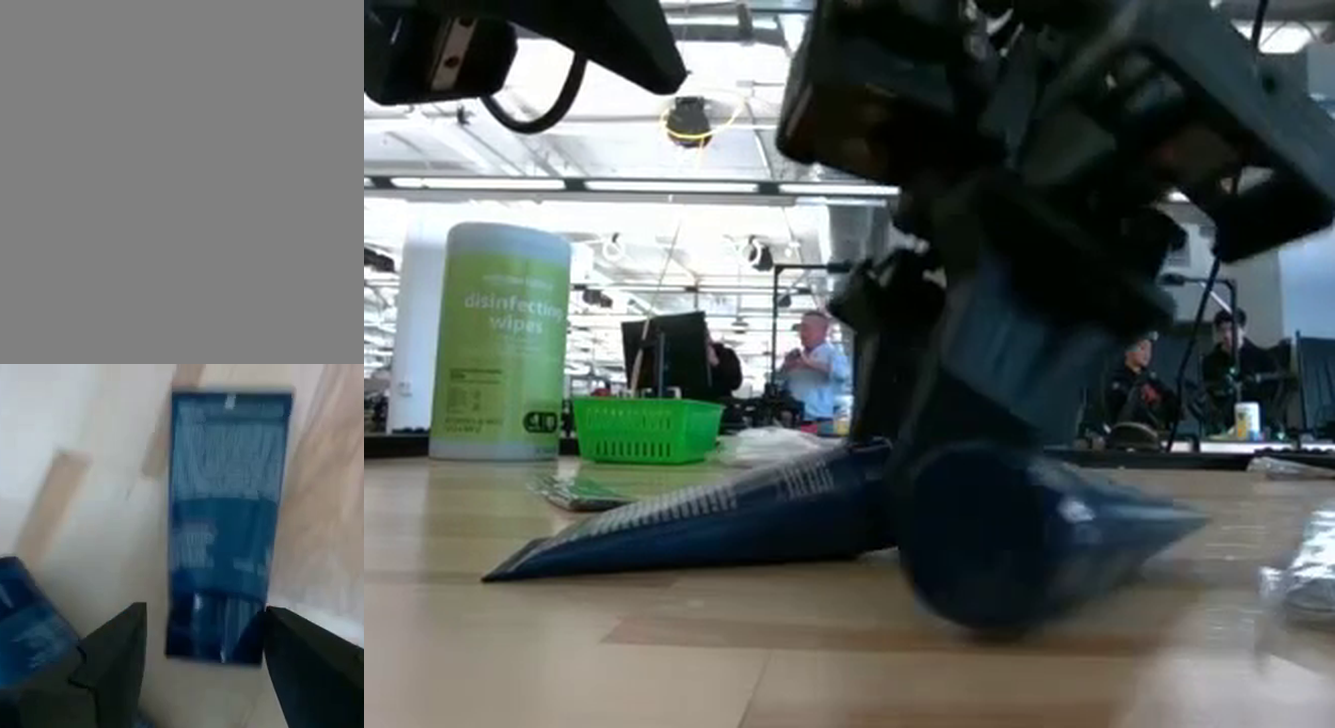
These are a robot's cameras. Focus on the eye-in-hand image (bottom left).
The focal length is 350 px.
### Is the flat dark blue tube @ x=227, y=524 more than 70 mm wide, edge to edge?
no

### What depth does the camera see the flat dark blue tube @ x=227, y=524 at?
10.2 cm

